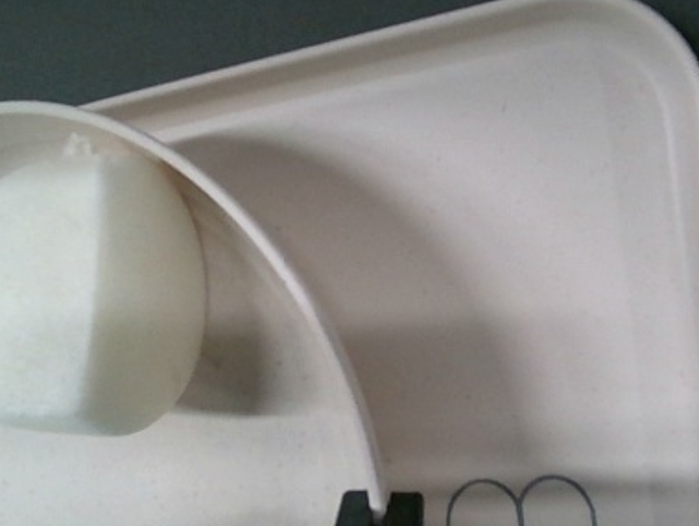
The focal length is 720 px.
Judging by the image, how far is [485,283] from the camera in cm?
18.7

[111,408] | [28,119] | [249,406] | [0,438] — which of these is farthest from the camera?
[0,438]

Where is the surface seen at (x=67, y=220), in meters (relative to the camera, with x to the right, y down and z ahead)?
(-0.056, -0.008, 0.149)

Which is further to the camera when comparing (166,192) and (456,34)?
(456,34)

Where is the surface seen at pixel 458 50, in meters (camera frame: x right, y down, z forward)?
(0.028, -0.055, 0.186)

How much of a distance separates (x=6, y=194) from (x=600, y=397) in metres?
0.145

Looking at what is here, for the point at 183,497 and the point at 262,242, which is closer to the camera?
the point at 262,242

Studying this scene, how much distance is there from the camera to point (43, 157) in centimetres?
17.7

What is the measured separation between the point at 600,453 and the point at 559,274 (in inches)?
1.89

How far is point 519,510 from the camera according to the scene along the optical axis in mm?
188

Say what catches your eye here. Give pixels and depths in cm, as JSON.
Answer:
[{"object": "bun", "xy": [89, 290], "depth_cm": 14.5}, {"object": "tray", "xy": [557, 310], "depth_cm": 18.0}]

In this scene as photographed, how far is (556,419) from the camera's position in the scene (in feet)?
0.599

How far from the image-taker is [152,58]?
0.229 m

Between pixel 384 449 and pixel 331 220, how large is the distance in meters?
0.067

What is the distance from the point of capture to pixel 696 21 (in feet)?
0.549

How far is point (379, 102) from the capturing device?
0.195 metres

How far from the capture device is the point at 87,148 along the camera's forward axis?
0.162 meters
